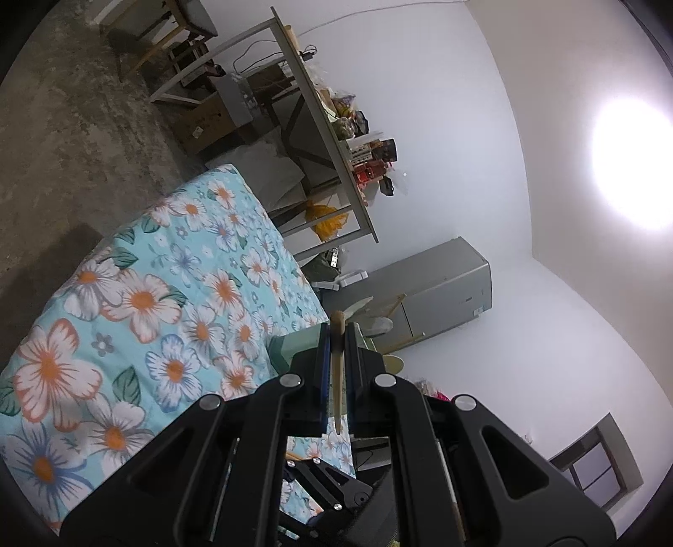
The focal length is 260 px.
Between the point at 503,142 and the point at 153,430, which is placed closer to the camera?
the point at 153,430

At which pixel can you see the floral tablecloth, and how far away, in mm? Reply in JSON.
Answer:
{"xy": [168, 295], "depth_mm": 192}

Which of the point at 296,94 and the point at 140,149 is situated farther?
the point at 296,94

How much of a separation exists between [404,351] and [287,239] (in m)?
1.612

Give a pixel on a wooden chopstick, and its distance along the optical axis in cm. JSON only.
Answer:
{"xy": [337, 362], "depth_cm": 11.6}

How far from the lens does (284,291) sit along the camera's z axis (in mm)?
480

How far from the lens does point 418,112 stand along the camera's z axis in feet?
6.535

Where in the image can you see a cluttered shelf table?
(336, 139)

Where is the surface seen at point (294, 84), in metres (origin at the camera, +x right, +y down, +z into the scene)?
(-0.357, -1.499, 1.715)

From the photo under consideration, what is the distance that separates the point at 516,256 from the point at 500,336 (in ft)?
4.053

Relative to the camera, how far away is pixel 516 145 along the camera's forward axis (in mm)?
2117

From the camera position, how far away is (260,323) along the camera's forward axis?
0.343m

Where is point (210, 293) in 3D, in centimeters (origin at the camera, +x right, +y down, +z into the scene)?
(-14.1, 2.9, 25.9)

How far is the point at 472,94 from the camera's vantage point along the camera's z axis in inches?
74.40

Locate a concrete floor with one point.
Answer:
(62, 126)

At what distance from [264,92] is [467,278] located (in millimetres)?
2209

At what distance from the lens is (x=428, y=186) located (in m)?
2.323

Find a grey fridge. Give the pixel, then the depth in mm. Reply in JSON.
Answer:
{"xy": [441, 295], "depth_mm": 2152}

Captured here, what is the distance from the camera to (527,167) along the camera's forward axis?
2205 millimetres

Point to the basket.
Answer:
[294, 349]

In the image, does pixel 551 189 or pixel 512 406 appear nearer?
pixel 512 406

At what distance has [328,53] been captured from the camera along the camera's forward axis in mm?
1720

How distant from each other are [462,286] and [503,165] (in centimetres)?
144.8
